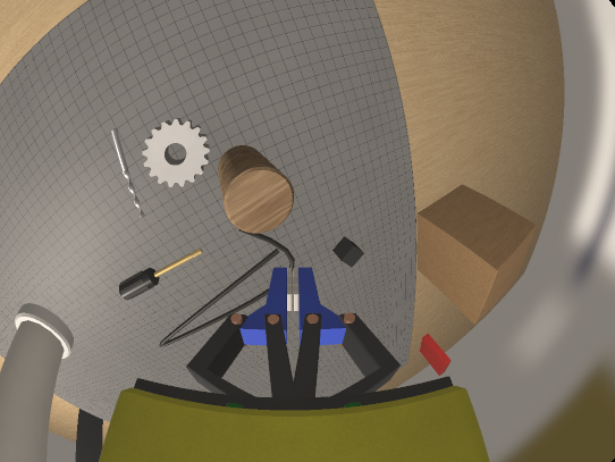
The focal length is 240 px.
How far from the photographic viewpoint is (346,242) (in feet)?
0.848

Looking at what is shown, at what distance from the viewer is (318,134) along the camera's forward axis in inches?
7.82

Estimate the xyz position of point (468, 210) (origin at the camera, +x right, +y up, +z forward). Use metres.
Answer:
(0.945, 0.120, 1.224)

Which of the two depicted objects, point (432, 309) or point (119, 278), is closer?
point (119, 278)

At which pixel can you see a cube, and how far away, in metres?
(347, 252), 0.251 metres

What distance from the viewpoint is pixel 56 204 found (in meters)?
0.129

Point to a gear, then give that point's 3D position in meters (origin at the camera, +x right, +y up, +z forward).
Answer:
[173, 165], at (-0.093, 0.046, 0.148)

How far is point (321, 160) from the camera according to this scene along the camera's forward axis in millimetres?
212

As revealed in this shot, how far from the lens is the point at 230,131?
170 mm

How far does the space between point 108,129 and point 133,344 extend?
0.820 feet

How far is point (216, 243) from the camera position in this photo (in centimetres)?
21.1

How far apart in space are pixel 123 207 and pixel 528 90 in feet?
9.109

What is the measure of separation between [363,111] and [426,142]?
1.157 meters

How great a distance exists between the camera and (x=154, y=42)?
0.370ft

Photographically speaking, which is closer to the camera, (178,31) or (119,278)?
(178,31)

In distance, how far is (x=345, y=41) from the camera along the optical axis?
0.537ft

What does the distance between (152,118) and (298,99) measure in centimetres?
11.5

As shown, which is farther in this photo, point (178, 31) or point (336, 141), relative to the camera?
point (336, 141)

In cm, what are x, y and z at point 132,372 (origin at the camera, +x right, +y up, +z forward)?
(-25.3, -20.9, 24.9)

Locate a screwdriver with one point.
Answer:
[149,278]

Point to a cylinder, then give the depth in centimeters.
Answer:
(253, 190), 12.3 centimeters
